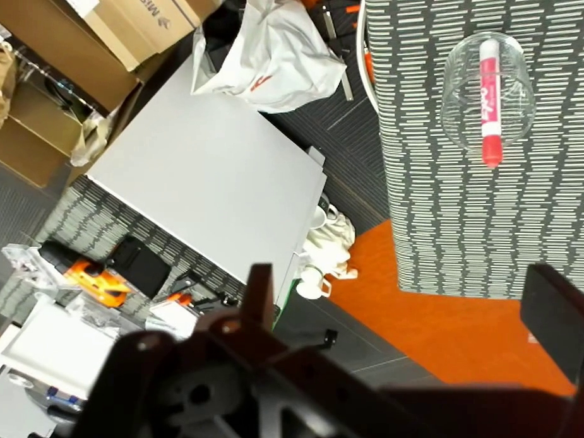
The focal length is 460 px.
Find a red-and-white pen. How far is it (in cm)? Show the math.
Location: (489, 48)
Endpoints: (488, 39), (492, 168)
Apparent span = sqrt((492 - 488)^2 + (168 - 39)^2) = 129 px
Real span ≈ 13.0 cm
Depth = focal length * real span / apparent span = 460 * 13.0 / 129 = 46.4 cm
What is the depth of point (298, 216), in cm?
110.2
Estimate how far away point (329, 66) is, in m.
1.013
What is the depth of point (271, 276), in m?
0.148
